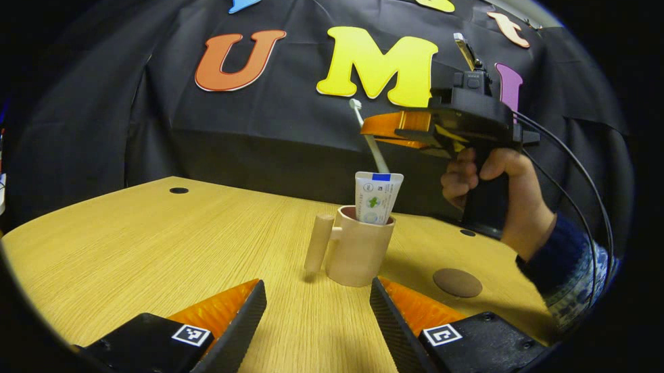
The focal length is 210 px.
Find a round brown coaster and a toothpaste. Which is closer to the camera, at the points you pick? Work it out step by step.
Round brown coaster: pixel (456, 282), depth ≈ 25.3 cm
Toothpaste: pixel (378, 197), depth ≈ 20.3 cm
Compare the depths: 20.3 < 25.3
Closer to the camera: toothpaste
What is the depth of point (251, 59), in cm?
49.0
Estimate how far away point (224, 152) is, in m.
0.53
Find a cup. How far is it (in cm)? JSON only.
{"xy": [360, 251], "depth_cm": 22.3}
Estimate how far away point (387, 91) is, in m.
0.48
